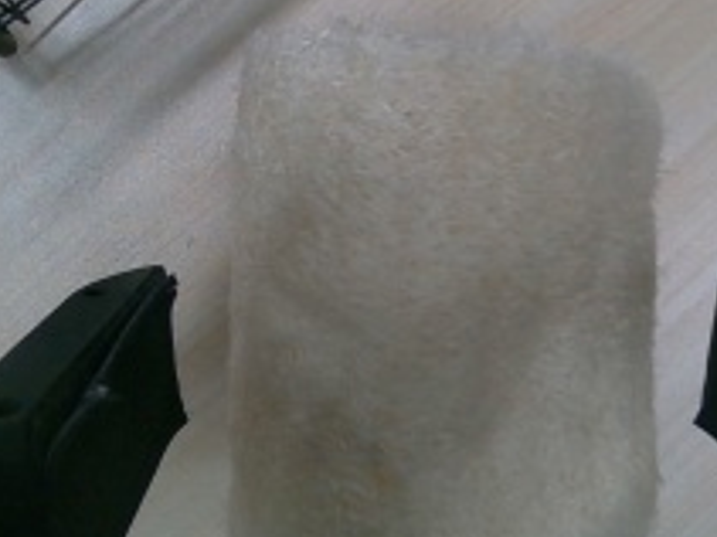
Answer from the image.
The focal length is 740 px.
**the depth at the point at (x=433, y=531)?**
8.9 cm

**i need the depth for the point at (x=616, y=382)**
9.4 cm

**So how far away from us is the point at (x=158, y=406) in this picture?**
9.4 cm

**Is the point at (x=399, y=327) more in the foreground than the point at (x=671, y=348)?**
Yep

